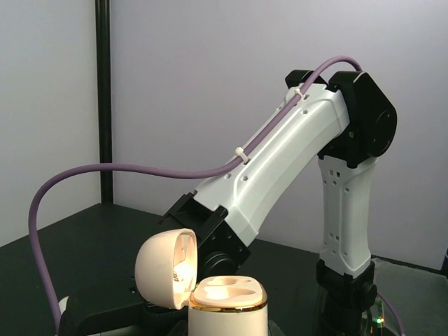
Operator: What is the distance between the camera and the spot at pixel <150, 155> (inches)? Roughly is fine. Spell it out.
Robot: thirty-eight inches
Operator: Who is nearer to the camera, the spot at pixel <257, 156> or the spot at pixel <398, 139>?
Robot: the spot at pixel <257, 156>
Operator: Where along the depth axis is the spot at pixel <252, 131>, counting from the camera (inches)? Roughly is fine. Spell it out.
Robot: thirty-three inches
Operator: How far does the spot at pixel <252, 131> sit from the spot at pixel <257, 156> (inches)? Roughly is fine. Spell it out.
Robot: twenty-one inches
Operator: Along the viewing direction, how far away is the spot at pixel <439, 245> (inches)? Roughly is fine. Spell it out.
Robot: twenty-nine inches
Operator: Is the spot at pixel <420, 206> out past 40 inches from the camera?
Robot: no
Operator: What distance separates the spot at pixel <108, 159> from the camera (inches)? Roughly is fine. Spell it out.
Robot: thirty-nine inches
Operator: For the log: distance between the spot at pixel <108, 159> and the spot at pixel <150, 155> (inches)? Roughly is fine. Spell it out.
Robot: six inches
